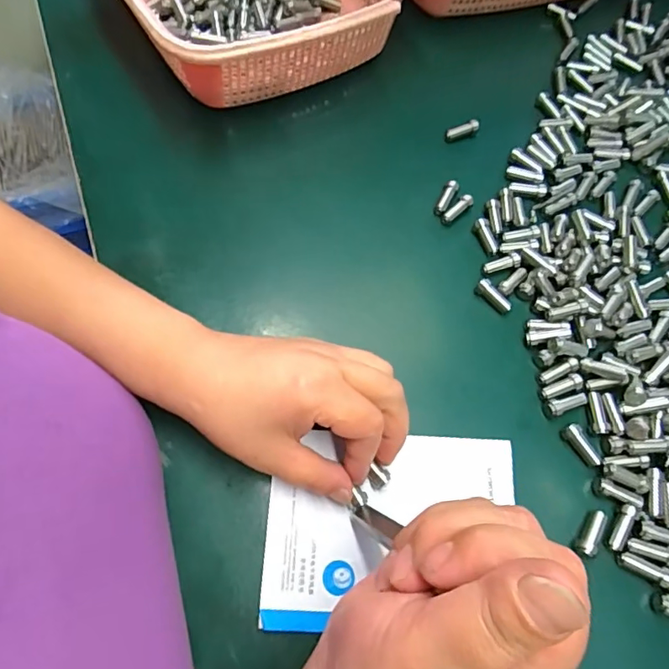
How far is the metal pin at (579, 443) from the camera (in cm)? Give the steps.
Opposite edges: (567, 426), (598, 467)
Real size ≈ 3.1 cm
Size in pixels = √((598 - 567)² + (467 - 426)²) = 51 px
Focal length ≈ 520 px
Distance = focal length × real size / size in pixels = 520 × 3.1 / 51 = 31.6 cm
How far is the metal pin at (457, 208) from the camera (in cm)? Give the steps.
Opposite edges: (442, 223), (472, 196)
Real size ≈ 2.9 cm
Size in pixels = √((472 - 442)² + (223 - 196)²) = 40 px
Distance = focal length × real size / size in pixels = 520 × 2.9 / 40 = 37.7 cm
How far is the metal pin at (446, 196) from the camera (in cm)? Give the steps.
Opposite edges: (454, 180), (438, 216)
Real size ≈ 2.9 cm
Size in pixels = √((454 - 438)² + (216 - 180)²) = 39 px
Distance = focal length × real size / size in pixels = 520 × 2.9 / 39 = 38.7 cm
